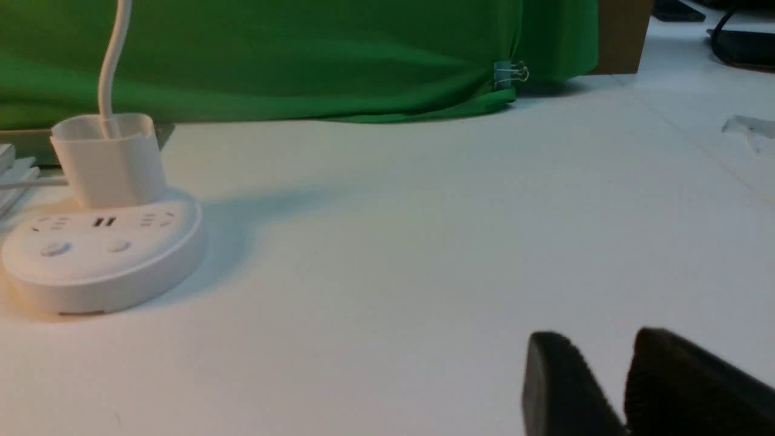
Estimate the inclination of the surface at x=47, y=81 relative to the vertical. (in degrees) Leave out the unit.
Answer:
34
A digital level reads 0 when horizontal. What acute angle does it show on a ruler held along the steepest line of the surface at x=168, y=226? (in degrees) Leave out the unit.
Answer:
5
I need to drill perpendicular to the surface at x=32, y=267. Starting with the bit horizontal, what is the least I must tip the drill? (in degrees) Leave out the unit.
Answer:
75
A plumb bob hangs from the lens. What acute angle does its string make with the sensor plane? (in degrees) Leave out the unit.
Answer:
33
